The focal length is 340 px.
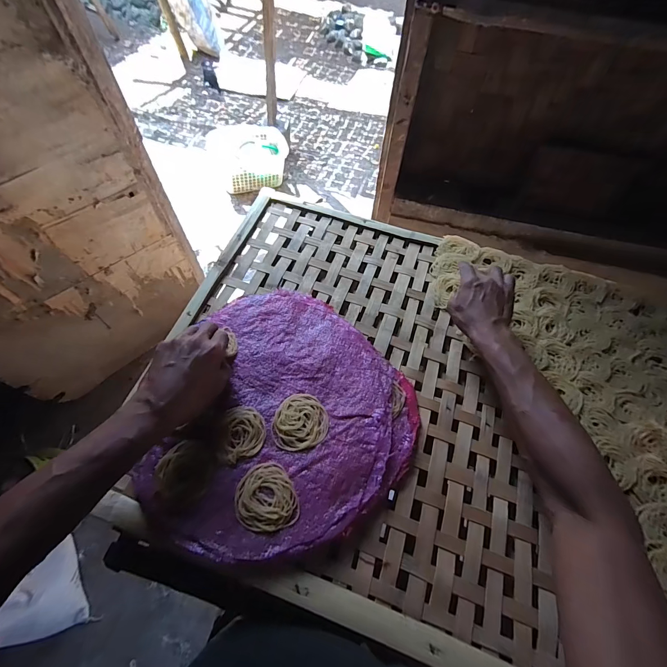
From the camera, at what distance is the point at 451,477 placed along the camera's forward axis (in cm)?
45.6

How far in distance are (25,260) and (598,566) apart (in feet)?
4.274

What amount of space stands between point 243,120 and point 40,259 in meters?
1.914

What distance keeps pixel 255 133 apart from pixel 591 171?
1798 mm

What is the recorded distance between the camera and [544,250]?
3.028 feet

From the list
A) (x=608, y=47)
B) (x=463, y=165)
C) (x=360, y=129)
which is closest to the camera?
(x=608, y=47)

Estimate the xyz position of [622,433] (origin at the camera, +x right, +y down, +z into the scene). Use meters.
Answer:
(0.404, 0.139, 0.481)

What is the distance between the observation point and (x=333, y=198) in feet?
6.841

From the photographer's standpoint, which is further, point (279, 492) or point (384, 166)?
point (384, 166)

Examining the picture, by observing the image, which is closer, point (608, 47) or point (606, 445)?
point (606, 445)

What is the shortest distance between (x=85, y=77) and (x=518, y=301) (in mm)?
1039

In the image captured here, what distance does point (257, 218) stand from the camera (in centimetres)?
66.9

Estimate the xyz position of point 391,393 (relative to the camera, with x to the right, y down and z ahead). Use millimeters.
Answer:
(83, 86, 492)

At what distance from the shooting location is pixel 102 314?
123.9 cm

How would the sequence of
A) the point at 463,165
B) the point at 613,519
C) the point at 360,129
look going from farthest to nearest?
the point at 360,129
the point at 463,165
the point at 613,519

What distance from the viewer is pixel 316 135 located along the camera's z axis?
2427mm

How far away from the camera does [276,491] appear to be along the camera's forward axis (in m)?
0.407

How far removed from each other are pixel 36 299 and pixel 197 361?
97.3 cm

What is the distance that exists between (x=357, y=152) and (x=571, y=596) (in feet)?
8.246

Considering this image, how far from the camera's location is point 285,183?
6.848 ft

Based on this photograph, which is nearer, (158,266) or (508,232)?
(508,232)

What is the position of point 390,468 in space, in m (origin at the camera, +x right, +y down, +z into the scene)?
(0.072, 0.173, 0.441)

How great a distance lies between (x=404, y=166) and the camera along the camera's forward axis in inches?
34.44
